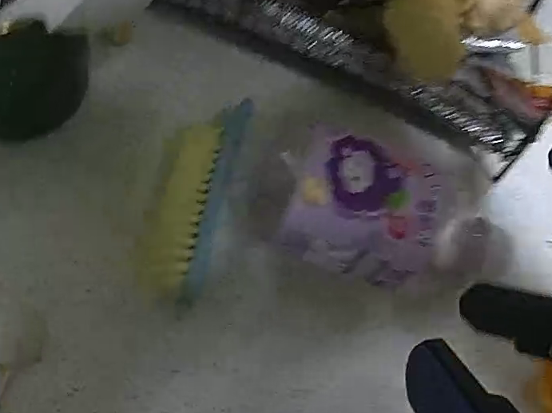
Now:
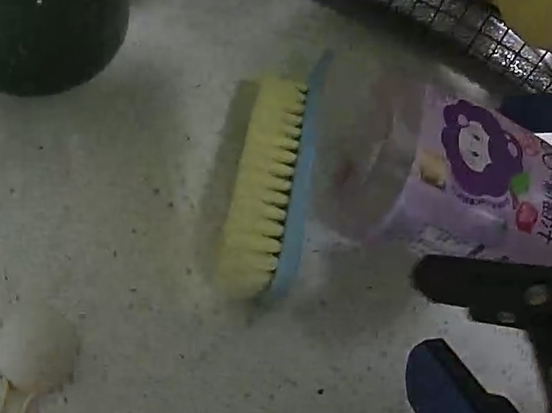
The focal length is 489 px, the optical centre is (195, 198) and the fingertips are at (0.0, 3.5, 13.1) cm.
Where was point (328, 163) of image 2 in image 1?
[244, 189]
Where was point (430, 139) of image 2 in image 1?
[315, 168]
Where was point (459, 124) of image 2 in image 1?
[343, 155]
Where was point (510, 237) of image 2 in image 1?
[385, 244]
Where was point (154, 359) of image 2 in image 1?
[103, 342]
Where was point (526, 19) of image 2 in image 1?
[420, 59]
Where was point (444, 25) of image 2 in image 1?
[356, 67]
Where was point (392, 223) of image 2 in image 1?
[285, 237]
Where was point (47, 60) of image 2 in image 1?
[22, 116]
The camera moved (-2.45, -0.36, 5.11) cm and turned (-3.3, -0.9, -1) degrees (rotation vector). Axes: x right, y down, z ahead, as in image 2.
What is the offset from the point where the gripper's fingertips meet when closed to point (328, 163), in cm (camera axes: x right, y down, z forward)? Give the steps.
Same point in image 1: (244, 189)
Lens distortion: small
Corrected for the turn = (244, 189) rotated by (3.3, 0.9, 1) degrees = (252, 162)
Parallax in x = 252 - 328 = -76 px
Pixels from centre = 252 - 195 = 57 px
Depth = (focal length · move right - pixels from centre · move ahead) / parallax = (489 · (-2.45) - 57 · 5.11) / (-76) = (-1198.05 - 291.27) / (-76) = -1489.32 / (-76) = 19.6 cm
Right of the camera ≈ 5.5 cm
Down from the camera ≈ -1.5 cm
From the fingertips = (right, down, depth) - fingertips = (5.5, -1.5, 19.6) - (0.0, 3.5, 13.1) = (5.5, -5.0, 6.5) cm
Would the fingertips close on that exact spot? no
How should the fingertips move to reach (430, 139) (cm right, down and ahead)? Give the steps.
Same point in image 1: (315, 168)
Lens distortion: too large to triangulate
Estimated depth ≈ 14.7 cm
Right of the camera ≈ 7.8 cm
Down from the camera ≈ -2.0 cm
From the fingertips = (right, down, depth) - fingertips = (7.8, -2.0, 14.7) - (0.0, 3.5, 13.1) = (7.8, -5.5, 1.6) cm
Would the fingertips close on that exact spot? no
